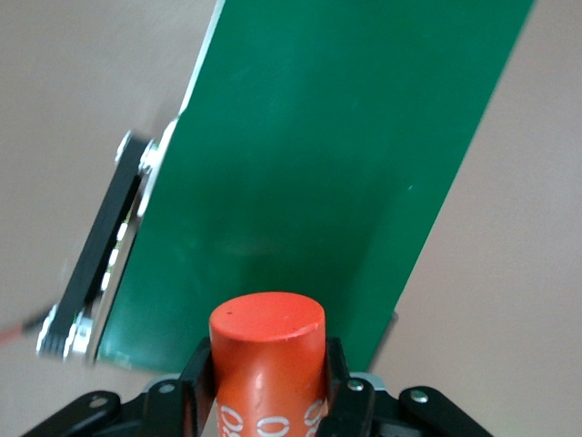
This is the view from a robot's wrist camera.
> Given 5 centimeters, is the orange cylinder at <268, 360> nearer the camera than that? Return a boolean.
false
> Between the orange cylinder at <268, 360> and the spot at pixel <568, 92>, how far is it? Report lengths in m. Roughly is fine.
I'd say 0.31 meters.
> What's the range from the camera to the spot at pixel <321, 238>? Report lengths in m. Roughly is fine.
Around 0.19 meters.
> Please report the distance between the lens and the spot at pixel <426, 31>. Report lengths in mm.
The spot at pixel <426, 31> sits about 175 millimeters away.
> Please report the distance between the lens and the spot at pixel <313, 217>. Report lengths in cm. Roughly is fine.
Estimated at 19 centimeters.
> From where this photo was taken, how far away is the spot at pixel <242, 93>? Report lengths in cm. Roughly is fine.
Roughly 17 centimeters.
